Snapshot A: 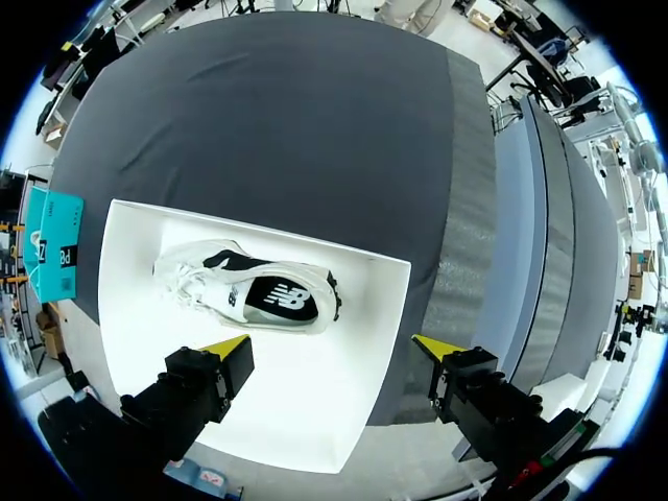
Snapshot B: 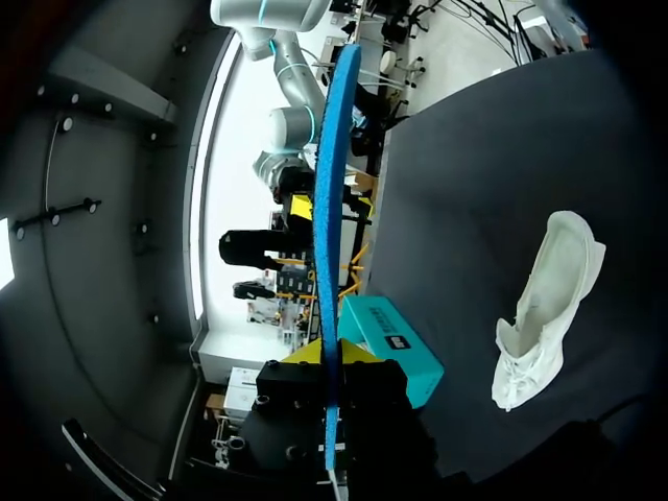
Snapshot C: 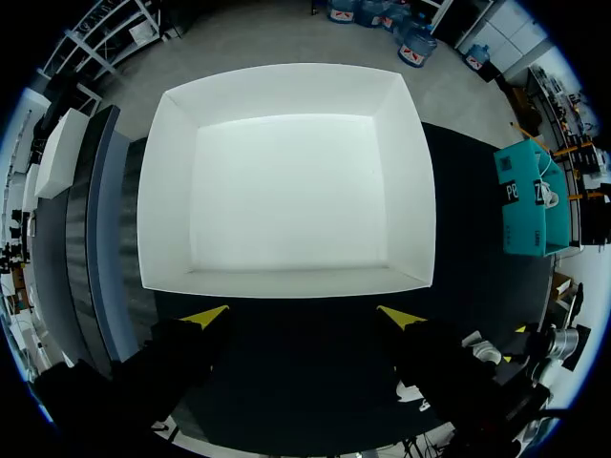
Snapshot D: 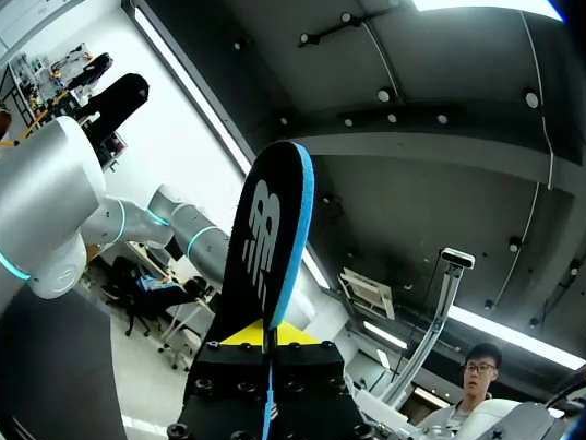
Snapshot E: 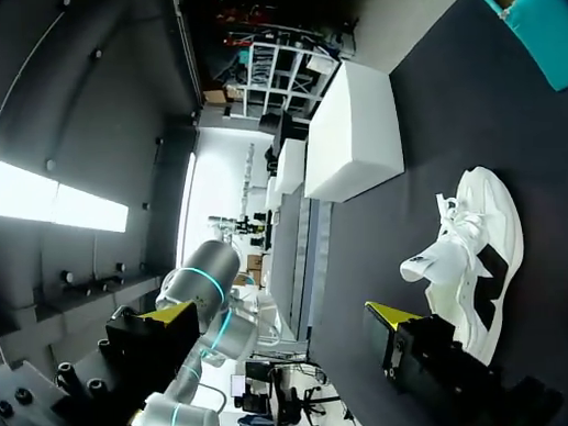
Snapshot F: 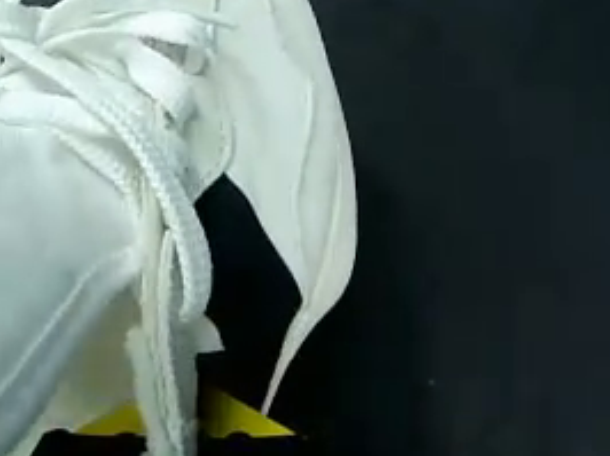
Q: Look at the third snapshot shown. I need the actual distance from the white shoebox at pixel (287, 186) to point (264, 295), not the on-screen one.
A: approx. 7.9 inches
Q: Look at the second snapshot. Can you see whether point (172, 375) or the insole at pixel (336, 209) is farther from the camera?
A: point (172, 375)
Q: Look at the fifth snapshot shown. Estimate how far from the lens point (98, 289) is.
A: approx. 91.3 inches
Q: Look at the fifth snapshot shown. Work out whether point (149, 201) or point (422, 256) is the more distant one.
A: point (149, 201)
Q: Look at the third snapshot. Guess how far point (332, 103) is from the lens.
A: approx. 12.2 inches
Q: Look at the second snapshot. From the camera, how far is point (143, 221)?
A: approx. 90.4 inches
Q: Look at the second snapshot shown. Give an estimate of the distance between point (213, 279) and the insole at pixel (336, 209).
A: approx. 144.8 inches
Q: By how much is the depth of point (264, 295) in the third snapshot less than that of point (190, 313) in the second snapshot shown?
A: 103.8 inches
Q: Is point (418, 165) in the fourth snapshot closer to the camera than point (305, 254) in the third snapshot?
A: no
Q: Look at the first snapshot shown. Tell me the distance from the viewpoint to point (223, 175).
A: approx. 12.6 inches
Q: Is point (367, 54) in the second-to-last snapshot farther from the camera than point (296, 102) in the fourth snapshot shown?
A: no
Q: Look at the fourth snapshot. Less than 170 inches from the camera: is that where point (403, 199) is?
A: yes
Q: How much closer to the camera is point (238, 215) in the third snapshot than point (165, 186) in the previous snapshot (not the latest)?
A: 161.9 inches
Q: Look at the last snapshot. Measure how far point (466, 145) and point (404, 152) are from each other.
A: approx. 1.5 inches
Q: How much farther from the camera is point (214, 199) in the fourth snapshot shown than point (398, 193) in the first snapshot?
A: 112.8 inches
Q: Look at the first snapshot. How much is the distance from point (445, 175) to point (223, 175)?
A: approx. 15.3 inches
